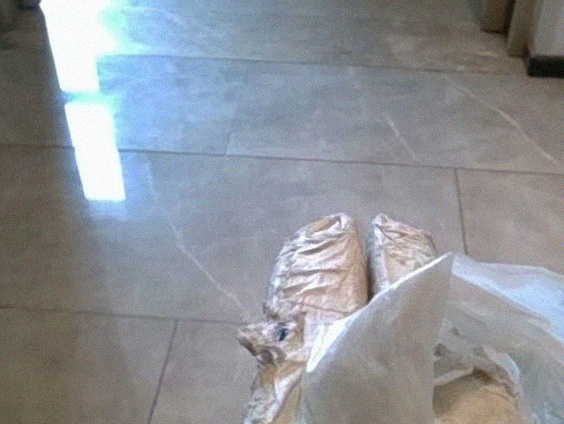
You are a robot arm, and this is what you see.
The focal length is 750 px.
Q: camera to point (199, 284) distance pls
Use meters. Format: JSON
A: {"answer_m": 1.09}
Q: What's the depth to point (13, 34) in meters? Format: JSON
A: {"answer_m": 1.77}
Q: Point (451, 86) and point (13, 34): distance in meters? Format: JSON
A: {"answer_m": 0.99}
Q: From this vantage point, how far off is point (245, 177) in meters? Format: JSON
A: {"answer_m": 1.31}
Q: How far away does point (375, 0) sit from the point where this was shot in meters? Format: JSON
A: {"answer_m": 1.94}
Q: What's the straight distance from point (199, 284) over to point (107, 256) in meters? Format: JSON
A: {"answer_m": 0.16}
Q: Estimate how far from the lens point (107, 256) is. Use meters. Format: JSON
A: {"answer_m": 1.14}
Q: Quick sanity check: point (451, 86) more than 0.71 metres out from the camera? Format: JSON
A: {"answer": true}
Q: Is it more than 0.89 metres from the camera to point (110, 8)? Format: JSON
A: {"answer": true}
